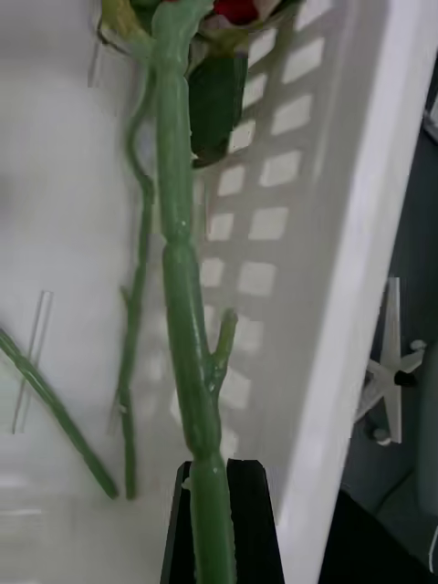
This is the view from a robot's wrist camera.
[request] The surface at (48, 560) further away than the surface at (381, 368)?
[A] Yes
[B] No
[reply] B
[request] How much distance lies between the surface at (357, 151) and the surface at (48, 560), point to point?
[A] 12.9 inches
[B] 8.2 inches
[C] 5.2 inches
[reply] B
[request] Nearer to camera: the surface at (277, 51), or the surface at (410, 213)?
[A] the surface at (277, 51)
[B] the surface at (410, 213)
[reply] A
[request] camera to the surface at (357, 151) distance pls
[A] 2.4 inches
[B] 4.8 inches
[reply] B
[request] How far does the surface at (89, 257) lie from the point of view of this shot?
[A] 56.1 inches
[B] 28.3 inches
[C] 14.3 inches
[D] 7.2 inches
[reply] D
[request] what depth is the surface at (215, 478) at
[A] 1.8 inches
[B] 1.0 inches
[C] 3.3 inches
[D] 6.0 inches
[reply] C
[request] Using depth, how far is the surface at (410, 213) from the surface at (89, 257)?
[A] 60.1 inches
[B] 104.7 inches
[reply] A
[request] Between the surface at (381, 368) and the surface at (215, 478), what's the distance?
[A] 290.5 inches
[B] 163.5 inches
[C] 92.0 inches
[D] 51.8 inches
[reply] D
